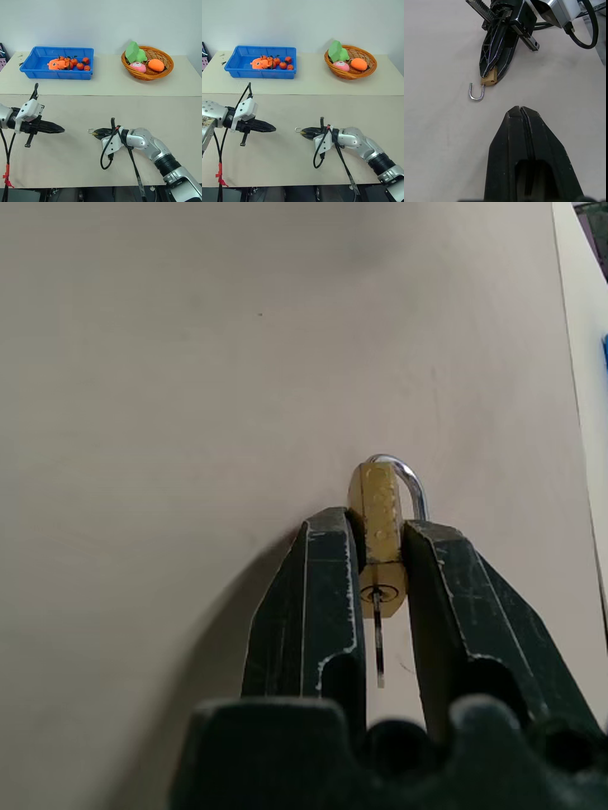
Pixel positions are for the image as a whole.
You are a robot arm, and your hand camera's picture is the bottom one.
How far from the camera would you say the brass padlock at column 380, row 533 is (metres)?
About 0.098 metres from the camera.

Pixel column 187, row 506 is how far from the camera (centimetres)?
Around 9.1 centimetres.

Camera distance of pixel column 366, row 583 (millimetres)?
About 96 millimetres from the camera.

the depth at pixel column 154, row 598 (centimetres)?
About 8.2 centimetres.

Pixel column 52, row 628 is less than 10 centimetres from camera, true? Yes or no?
yes

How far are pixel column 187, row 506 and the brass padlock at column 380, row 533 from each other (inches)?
They're about 1.4 inches apart.

